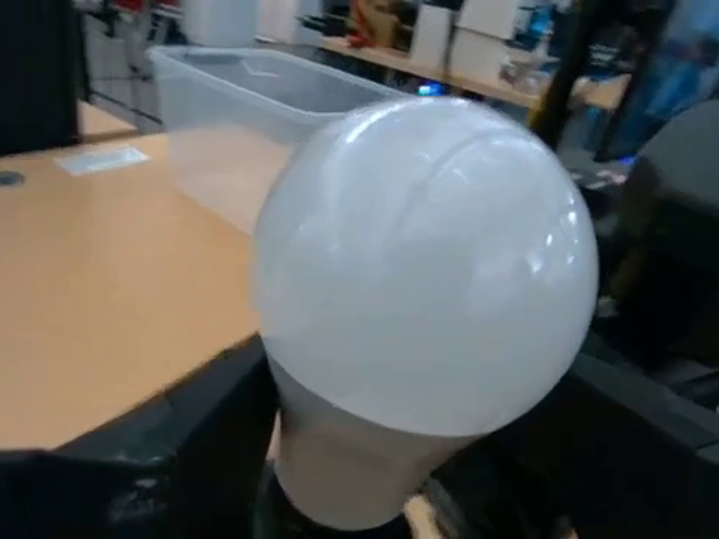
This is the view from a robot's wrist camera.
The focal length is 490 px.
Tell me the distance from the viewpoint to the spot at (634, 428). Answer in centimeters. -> 7.0 centimeters.
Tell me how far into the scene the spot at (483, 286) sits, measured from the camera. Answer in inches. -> 2.6 inches.
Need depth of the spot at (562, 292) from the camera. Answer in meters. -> 0.071 meters.
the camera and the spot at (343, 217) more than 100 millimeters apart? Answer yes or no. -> No.
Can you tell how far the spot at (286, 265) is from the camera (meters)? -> 0.073 meters.
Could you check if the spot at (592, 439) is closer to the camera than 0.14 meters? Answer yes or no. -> Yes.
